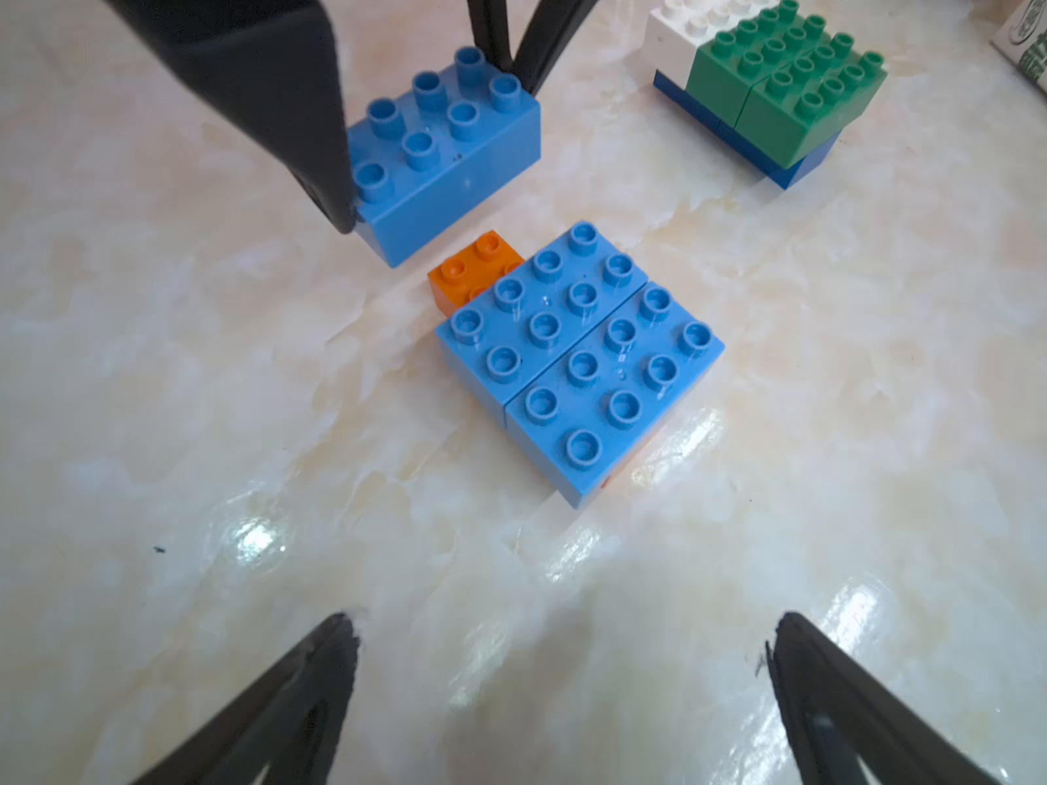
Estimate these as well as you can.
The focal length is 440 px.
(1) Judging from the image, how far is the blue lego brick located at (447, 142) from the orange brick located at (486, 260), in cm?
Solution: 3.4
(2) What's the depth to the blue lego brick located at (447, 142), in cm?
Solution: 12.8
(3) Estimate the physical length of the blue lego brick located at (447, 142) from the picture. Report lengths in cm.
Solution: 6.1
